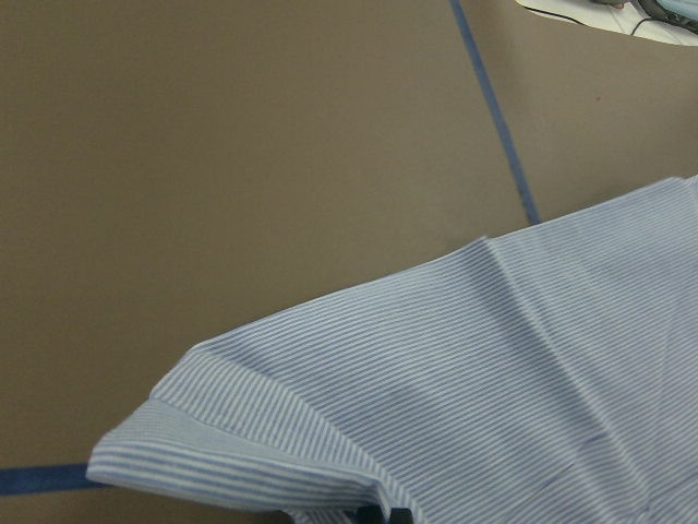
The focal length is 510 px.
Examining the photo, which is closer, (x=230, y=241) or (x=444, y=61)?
(x=230, y=241)

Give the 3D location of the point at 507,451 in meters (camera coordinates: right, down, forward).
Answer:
(0.081, 0.096, 0.260)

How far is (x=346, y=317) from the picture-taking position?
0.896 ft

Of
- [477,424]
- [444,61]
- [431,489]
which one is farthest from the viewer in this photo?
[444,61]

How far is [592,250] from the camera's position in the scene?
35.0 centimetres

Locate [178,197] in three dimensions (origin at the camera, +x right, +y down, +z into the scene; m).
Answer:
(-0.096, -0.038, 0.285)

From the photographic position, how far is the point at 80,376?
224 mm

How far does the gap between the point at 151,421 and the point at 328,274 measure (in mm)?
132

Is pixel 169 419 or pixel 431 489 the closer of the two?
pixel 169 419

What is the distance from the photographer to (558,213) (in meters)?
0.366

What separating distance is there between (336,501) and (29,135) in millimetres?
254

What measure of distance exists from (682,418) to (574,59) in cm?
34.2

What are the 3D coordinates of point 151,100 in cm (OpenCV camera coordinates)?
(-12.4, -10.2, 31.6)

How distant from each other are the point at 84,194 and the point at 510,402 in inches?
10.02

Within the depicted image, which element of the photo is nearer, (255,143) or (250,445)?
(250,445)

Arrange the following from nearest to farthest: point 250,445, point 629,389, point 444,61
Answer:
1. point 250,445
2. point 629,389
3. point 444,61

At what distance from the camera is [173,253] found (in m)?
0.267

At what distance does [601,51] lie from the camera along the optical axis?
19.92 inches

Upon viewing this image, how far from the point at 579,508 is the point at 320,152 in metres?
0.251

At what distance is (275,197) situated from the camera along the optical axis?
30.4 centimetres

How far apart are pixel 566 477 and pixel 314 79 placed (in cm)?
30.0

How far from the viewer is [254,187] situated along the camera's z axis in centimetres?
30.4

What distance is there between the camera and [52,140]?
0.282 m
